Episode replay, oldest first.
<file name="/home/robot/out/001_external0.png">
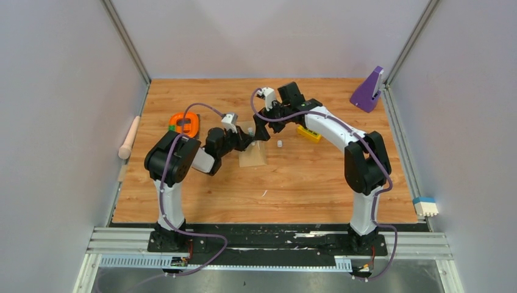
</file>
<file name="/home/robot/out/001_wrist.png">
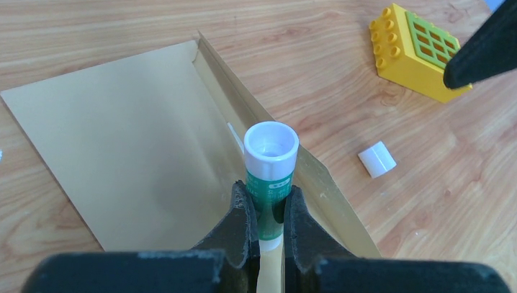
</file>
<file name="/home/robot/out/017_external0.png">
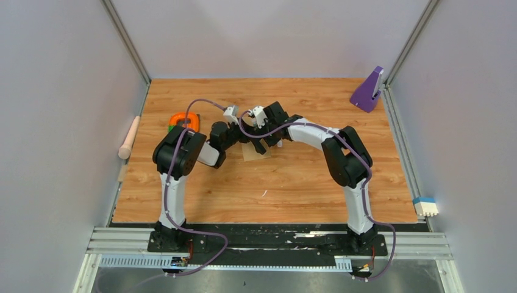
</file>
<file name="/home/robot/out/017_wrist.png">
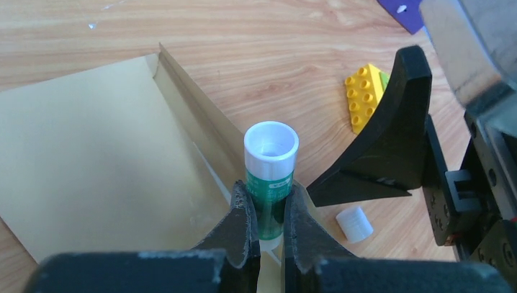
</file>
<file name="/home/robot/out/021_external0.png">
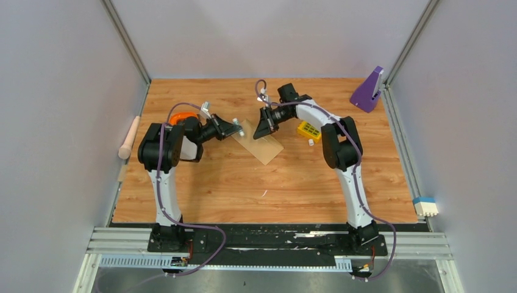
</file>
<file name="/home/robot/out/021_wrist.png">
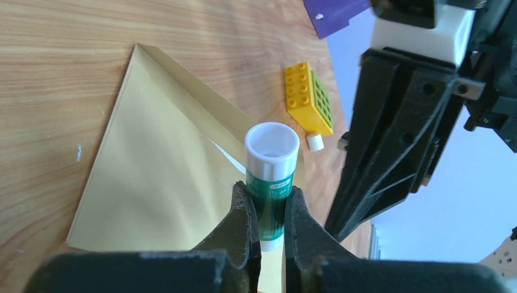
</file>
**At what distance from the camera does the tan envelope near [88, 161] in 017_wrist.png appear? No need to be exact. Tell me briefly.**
15 cm or so.

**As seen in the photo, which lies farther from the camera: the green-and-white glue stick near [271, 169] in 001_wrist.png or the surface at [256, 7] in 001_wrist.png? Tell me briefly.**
The surface at [256, 7] in 001_wrist.png lies farther out.

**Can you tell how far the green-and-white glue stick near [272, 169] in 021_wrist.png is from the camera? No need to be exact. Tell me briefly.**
It's about 11 cm away.

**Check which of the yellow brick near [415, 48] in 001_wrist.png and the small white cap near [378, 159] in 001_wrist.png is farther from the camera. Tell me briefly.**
The yellow brick, I'd say.

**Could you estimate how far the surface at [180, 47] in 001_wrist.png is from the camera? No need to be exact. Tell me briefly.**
It's 20 cm away.

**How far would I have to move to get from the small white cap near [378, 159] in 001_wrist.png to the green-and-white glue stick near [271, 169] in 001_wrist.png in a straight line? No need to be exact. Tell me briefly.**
Straight line: 13 cm.

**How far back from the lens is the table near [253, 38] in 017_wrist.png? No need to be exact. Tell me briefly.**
26 cm from the camera.

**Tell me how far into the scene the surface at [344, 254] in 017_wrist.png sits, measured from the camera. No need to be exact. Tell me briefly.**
About 7 cm from the camera.

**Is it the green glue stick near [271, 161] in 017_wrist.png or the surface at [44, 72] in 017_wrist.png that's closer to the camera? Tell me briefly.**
That's the green glue stick near [271, 161] in 017_wrist.png.

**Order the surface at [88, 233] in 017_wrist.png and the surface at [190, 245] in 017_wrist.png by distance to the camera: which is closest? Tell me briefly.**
Pretty sure it's the surface at [88, 233] in 017_wrist.png.

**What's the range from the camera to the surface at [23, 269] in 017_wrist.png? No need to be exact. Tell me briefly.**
Depth: 12 cm.

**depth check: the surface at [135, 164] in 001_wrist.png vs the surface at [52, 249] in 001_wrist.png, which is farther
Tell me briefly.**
That's the surface at [135, 164] in 001_wrist.png.

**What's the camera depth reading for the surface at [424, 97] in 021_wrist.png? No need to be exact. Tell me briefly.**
Looks like 18 cm.

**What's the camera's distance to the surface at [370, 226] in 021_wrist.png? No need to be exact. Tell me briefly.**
It's roughly 81 cm from the lens.

